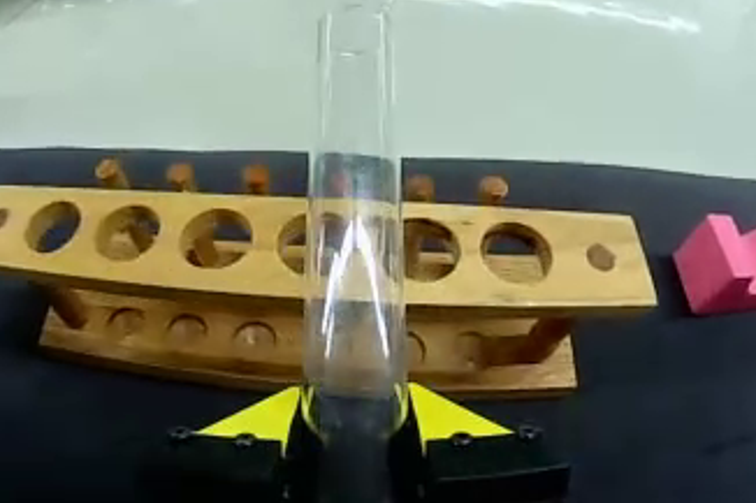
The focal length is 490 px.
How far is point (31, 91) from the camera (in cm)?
157.8
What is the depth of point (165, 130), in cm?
145.5
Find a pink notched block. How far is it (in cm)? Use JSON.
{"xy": [731, 270], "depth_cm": 19.4}
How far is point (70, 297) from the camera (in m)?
0.18
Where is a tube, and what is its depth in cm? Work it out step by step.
Position in the image: (339, 420)
Opposite edges: (304, 392), (404, 391)
Size in pixels = √((404 − 304)² + (392 − 391)²) = 100 px
Real size ≈ 2.0 cm
Distance = focal length × real size ÷ size in pixels = 490 × 2.0 ÷ 100 = 9.8 cm
